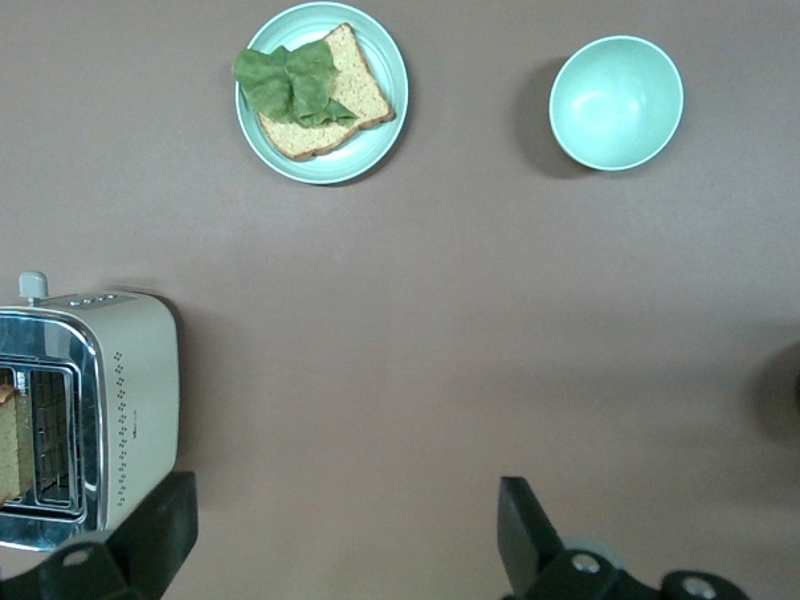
Input: sideways offset the toaster at (72, 411) vs gripper
Output: Left 0.290 meters.
Input: if the hand moves 0.17 meters straight ahead, does it still fall short of the toaster at (72, 411)
Output: Yes.
